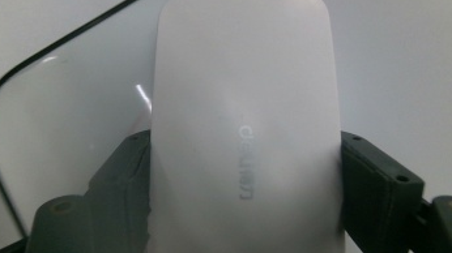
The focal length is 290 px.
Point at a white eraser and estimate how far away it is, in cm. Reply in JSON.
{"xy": [244, 231], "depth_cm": 8.3}
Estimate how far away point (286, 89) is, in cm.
9.1
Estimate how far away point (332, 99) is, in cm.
9.0
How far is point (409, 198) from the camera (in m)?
0.067
